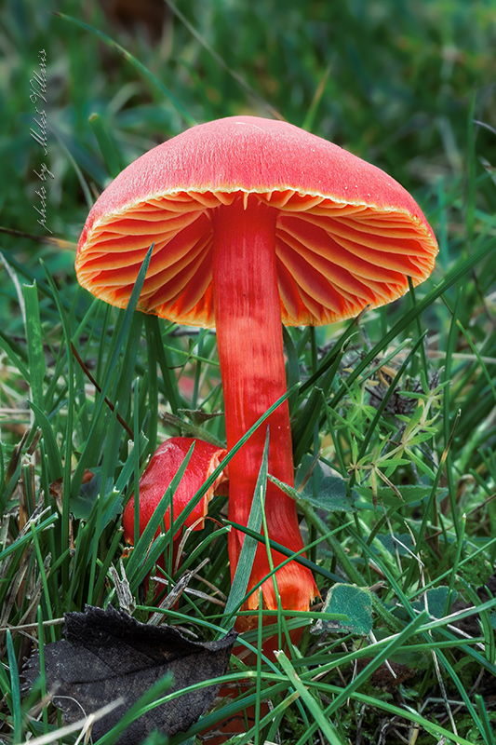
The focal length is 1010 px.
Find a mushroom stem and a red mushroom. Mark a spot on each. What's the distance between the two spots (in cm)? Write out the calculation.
Mushroom stem: pixel (257, 390), depth: about 16.5 cm
Red mushroom: pixel (255, 277), depth: about 16.6 cm
Gap in the image plane: about 1.9 cm
Depth gap = 16.6 - 16.5 = 0.1 cm
Total distance = sqrt(gap in the image plane^2 + depth gap^2) = sqrt(1.9^2 + 0.1^2) = 1.9 cm
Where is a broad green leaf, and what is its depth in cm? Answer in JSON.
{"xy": [350, 607], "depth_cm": 14.5}
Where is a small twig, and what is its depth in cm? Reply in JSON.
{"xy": [100, 390], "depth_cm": 16.1}
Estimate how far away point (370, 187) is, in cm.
14.9
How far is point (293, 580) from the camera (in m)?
0.155
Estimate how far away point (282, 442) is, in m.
0.164
